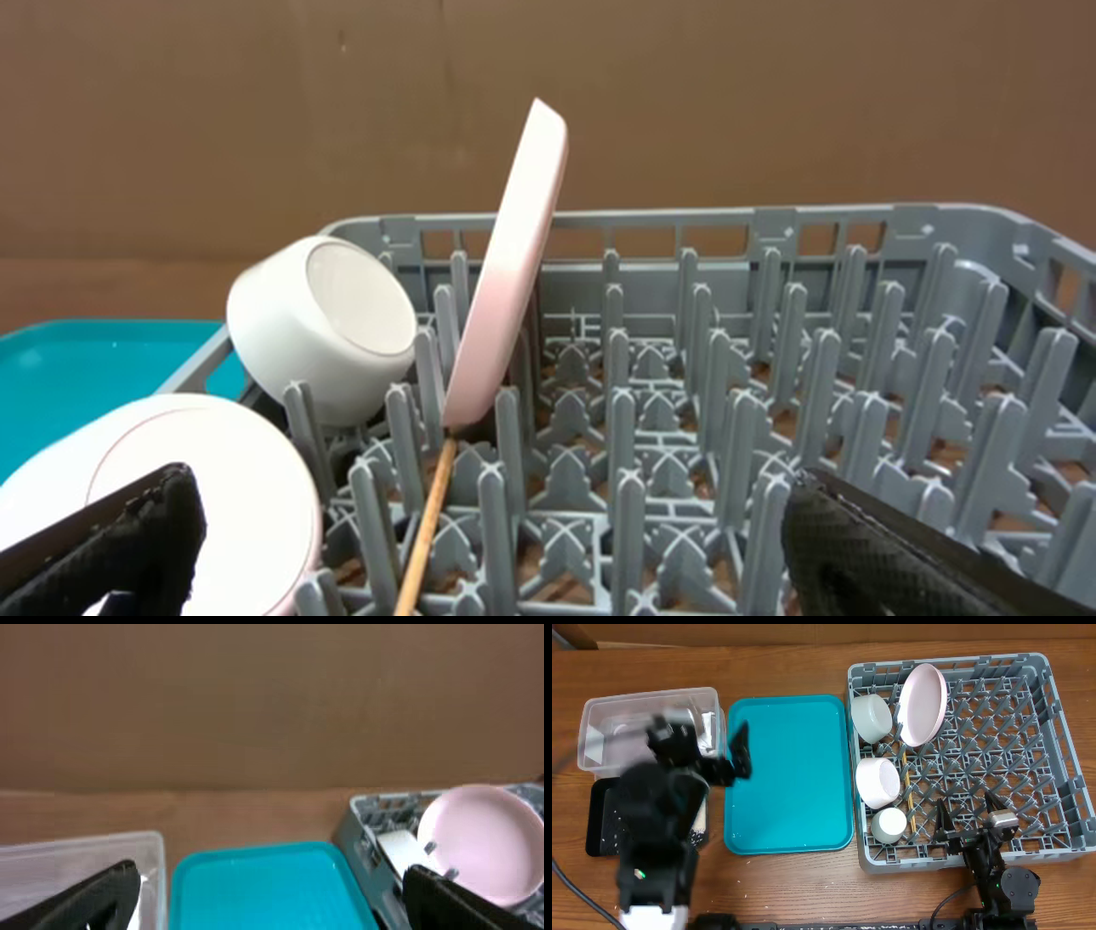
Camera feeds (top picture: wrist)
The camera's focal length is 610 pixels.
In order to align with the chopstick @ (427, 522), should the arm translate left or right?
Answer:
left
Verify: TCP axis passes within 5 cm of the plate @ (504, 279). Reply YES or NO.
Answer:
YES
How far away does the chopstick @ (427, 522) sit from the point where this was shot? Answer in cm. Leave out the unit.
Answer:
29.4
